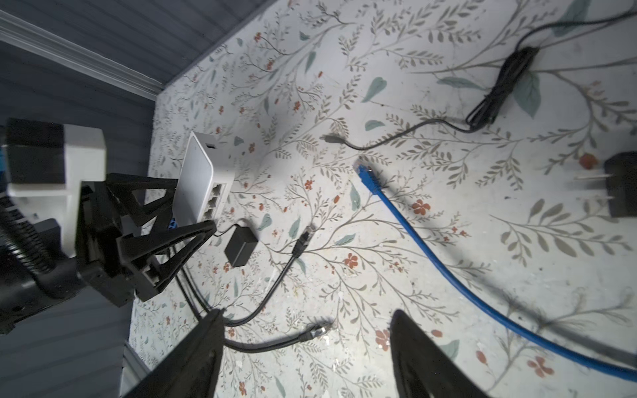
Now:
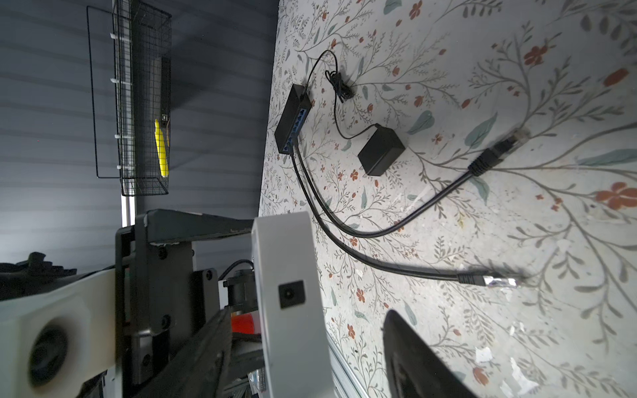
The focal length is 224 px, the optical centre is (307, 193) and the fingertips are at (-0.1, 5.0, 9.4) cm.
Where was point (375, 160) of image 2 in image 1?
[237, 252]
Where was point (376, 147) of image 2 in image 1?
[236, 243]
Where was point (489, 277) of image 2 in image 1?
[313, 330]
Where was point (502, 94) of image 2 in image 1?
[299, 204]
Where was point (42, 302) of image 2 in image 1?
out of view
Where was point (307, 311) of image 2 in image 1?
out of view
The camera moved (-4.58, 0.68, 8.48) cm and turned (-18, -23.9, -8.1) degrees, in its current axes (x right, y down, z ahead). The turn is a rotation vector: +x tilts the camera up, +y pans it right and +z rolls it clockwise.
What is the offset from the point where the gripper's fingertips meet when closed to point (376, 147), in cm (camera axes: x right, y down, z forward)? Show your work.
In image 1: (236, 243)
Lens distortion: small
Without the rotation = (236, 243) rotated by (18, 23.9, 8.1) degrees = (332, 167)
Parallax in x = 332 − 376 = -44 px
Pixels from centre = 332 − 307 = 25 px
Depth = (focal length × move right − pixels from centre × move ahead) ÷ parallax = (224 × (-4.58) − 25 × 8.48) ÷ (-44) = (-1025.92 − 212) ÷ (-44) = -1237.92 ÷ (-44) = 28.1 cm
Right of the camera ≈ 8.7 cm
Down from the camera ≈ -5.5 cm
Offset = (right, down, depth) − fingertips = (8.7, -5.5, 28.1) − (-0.1, 5.0, 9.4) = (8.8, -10.5, 18.7) cm
Between the fingers? no
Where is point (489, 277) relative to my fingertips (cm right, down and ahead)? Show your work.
In image 1: (313, 330)
Lens distortion: small
Without the rotation = (313, 330) rotated by (18, 23.9, 8.1) degrees = (392, 259)
Parallax in x = 392 − 489 = -97 px
Pixels from centre = 392 − 307 = 85 px
Depth = (focal length × move right − pixels from centre × move ahead) ÷ parallax = (224 × (-4.58) − 85 × 8.48) ÷ (-97) = (-1025.92 − 720.8) ÷ (-97) = -1746.72 ÷ (-97) = 18.0 cm
Right of the camera ≈ 14.8 cm
Down from the camera ≈ 6.3 cm
Offset = (right, down, depth) − fingertips = (14.8, 6.3, 18.0) − (-0.1, 5.0, 9.4) = (14.9, 1.3, 8.6) cm
Between the fingers? no
